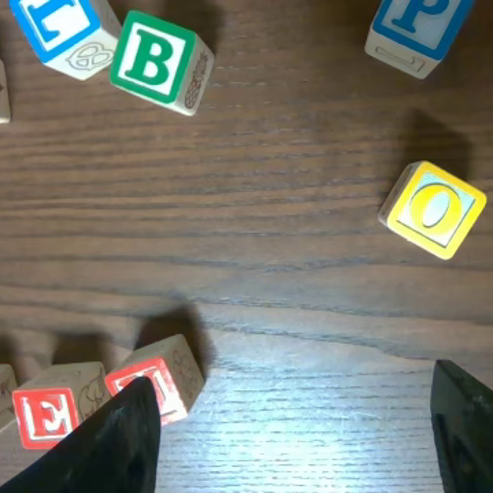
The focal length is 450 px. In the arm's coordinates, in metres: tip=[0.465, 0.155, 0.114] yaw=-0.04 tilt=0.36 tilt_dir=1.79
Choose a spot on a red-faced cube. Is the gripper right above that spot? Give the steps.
Red-faced cube: at (56, 401)
Where the gripper would land: (307, 297)
Offset right in the picture ≈ -0.112 m
Offset up in the picture ≈ -0.047 m
Picture right, in the arm's axes = (cos(yaw), sin(yaw)) = (cos(-0.04), sin(-0.04)) = (0.999, -0.040)
Picture up, in the arm's axes = (-sin(yaw), cos(yaw)) = (0.040, 0.999)
Move = offset right · picture right + offset up · picture up = -0.112 · (0.999, -0.040) + (-0.047) · (0.040, 0.999) = (-0.114, -0.042) m
New position = tip + move = (0.465, 0.155) + (-0.114, -0.042) = (0.351, 0.113) m
Distance to move = √((-0.114)² + (-0.042)²) = 0.121 m
Lined up (within 0.02 m)? 0.121 ≥ 0.02, so no
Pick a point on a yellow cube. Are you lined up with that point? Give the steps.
Yellow cube: at (433, 206)
Where the gripper would land: (307, 297)
Offset right in the picture ≈ 0.050 m
Offset up in the picture ≈ 0.043 m
Picture right, in the arm's axes = (cos(yaw), sin(yaw)) = (cos(-0.04), sin(-0.04)) = (0.999, -0.040)
Picture up, in the arm's axes = (-sin(yaw), cos(yaw)) = (0.040, 0.999)
Move = offset right · picture right + offset up · picture up = 0.050 · (0.999, -0.040) + 0.043 · (0.040, 0.999) = (0.052, 0.041) m
New position = tip + move = (0.465, 0.155) + (0.052, 0.041) = (0.517, 0.196) m
Distance to move = √(0.052² + 0.041²) = 0.066 m
Lined up (within 0.02 m)? 0.066 ≥ 0.02, so no
